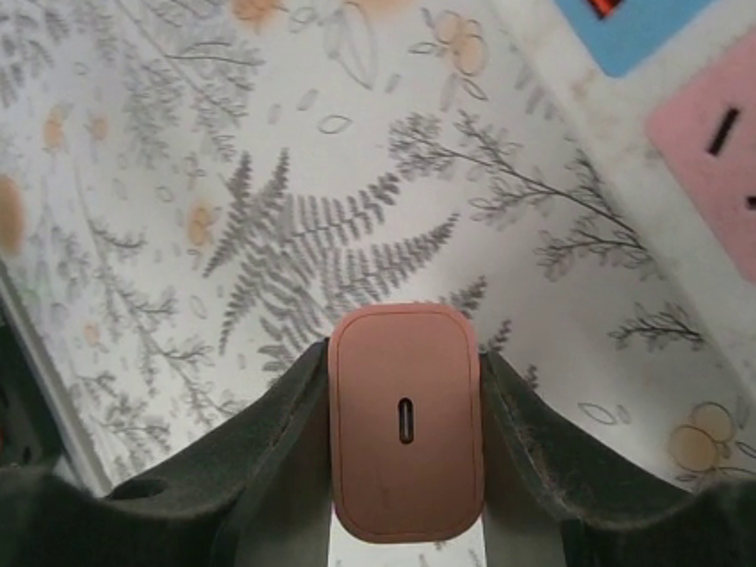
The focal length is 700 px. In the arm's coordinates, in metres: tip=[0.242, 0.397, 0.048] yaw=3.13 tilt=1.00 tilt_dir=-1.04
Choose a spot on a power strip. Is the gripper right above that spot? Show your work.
Power strip: at (747, 22)
Going straight down, the gripper lands at: (498, 343)
Error right in the image ≈ 0.064 m
Error up in the image ≈ 0.061 m
Image right, in the arm's axes = (cos(yaw), sin(yaw)) = (cos(3.13), sin(3.13)) = (-1.000, 0.012)
Image up, in the arm's axes = (-sin(yaw), cos(yaw)) = (-0.012, -1.000)
Move = error right · image right + error up · image up = 0.064 · (-1.000, 0.012) + 0.061 · (-0.012, -1.000) = (-0.065, -0.060) m
New position = tip + move = (0.242, 0.397) + (-0.065, -0.060) = (0.177, 0.337) m
Distance to move = √((-0.065)² + (-0.060)²) = 0.088 m
Lined up (within 0.02 m)? 0.088 ≥ 0.02, so no
